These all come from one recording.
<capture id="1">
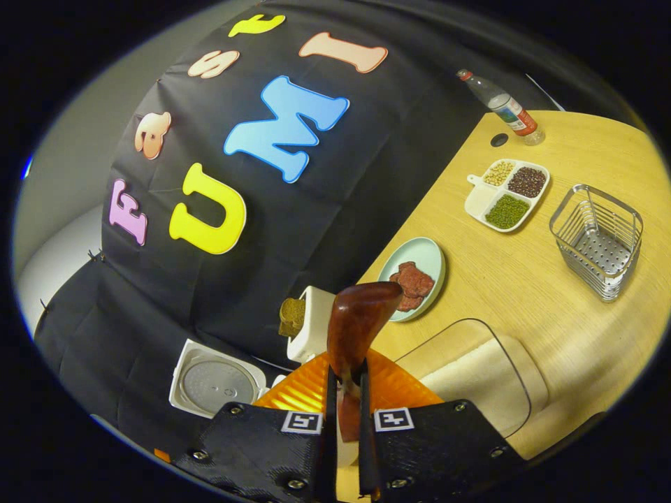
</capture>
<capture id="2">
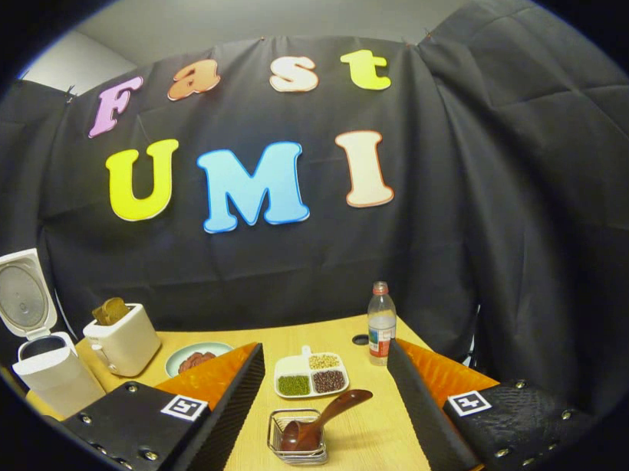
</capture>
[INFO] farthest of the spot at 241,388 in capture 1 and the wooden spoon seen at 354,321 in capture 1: the spot at 241,388 in capture 1
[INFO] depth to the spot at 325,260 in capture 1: 76.1 cm
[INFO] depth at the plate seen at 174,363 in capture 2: 47.6 cm
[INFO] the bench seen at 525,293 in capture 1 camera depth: 21.7 cm
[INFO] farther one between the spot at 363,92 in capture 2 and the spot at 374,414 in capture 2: the spot at 363,92 in capture 2
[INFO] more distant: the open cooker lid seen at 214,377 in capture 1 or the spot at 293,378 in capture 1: the open cooker lid seen at 214,377 in capture 1
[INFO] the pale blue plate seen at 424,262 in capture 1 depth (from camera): 45.3 cm
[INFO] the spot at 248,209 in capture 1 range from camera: 69.1 cm
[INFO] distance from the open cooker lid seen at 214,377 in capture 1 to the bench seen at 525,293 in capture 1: 64.0 cm
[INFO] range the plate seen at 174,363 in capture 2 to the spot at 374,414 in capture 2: 49.8 cm
